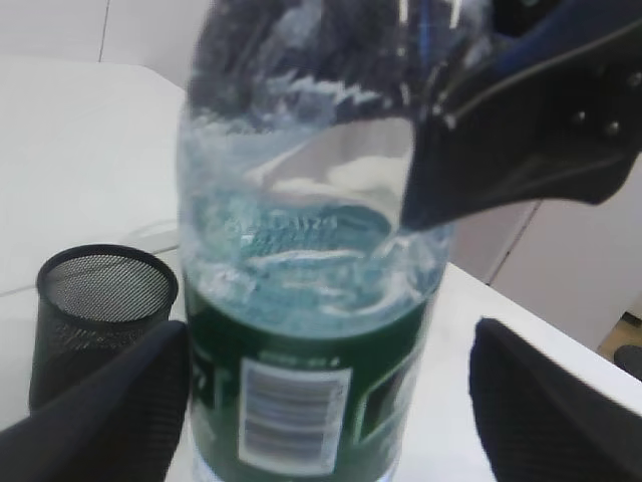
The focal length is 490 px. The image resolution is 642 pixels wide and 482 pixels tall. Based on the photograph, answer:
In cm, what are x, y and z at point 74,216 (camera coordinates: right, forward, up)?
(-26.8, 54.0, 0.9)

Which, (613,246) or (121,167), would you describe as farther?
(613,246)

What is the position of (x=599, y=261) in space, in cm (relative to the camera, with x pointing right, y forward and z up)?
(90.3, 161.9, -12.1)

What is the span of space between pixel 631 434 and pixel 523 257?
175.3cm

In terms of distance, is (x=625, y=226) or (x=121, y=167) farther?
(x=625, y=226)

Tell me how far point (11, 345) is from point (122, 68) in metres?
0.80

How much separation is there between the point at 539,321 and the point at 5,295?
2.073ft

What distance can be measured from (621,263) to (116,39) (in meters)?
1.58

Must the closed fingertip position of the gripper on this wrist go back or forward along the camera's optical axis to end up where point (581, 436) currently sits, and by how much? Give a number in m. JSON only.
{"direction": "back", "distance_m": 0.046}

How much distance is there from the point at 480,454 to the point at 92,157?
22.81 inches

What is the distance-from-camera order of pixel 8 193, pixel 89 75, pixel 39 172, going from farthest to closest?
pixel 89 75, pixel 39 172, pixel 8 193

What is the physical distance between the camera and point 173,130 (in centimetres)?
84.1

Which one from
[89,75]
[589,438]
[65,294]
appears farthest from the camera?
[89,75]

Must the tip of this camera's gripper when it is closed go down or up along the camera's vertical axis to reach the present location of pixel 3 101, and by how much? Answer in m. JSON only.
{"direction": "up", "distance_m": 0.211}

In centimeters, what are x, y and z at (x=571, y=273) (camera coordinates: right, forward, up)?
(83.4, 166.4, -16.4)

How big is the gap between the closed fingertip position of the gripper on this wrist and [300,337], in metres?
0.04

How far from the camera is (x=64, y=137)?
2.252 ft

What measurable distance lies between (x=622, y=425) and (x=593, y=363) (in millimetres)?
661

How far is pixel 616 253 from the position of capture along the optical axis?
5.226 feet

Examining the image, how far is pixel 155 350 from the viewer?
99 mm

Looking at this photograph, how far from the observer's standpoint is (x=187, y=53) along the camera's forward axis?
45.57 inches

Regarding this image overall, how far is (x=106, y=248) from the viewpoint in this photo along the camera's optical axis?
1.142 feet

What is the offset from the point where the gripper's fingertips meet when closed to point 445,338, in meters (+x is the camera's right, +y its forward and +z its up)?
(0.142, 0.460, -0.099)

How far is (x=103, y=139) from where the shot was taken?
72.2 cm

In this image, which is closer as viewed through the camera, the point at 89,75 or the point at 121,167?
the point at 121,167

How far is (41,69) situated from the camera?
2.852ft

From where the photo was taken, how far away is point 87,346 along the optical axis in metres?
0.30
